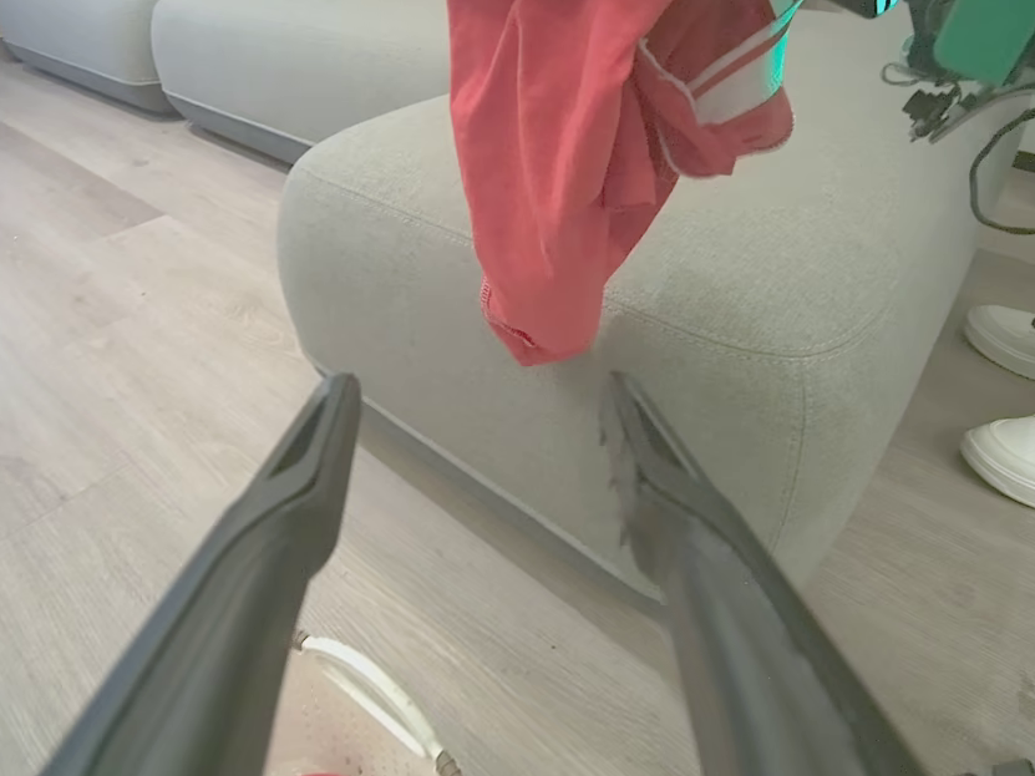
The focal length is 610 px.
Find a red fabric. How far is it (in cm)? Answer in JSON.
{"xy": [597, 10], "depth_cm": 18.7}
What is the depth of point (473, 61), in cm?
22.5
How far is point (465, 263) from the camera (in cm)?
45.1
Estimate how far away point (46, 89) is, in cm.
197.8
